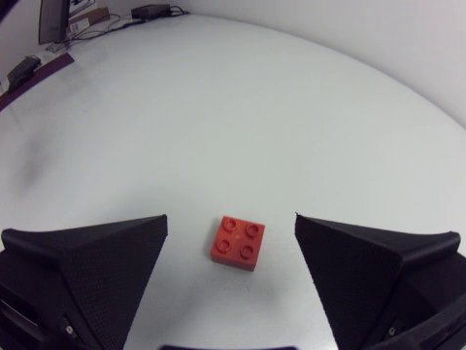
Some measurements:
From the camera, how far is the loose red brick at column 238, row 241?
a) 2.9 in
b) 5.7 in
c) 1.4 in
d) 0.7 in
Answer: b) 5.7 in
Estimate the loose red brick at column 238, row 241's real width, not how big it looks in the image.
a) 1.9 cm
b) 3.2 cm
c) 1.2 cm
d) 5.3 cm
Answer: b) 3.2 cm
